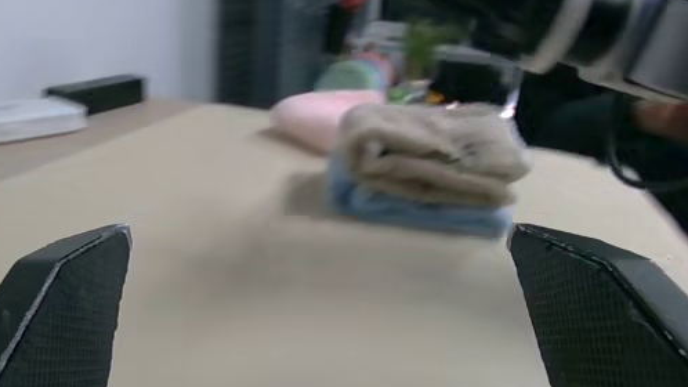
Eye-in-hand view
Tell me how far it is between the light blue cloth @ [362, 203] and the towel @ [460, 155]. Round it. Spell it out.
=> nine centimetres
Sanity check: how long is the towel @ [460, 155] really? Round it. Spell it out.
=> fifteen centimetres
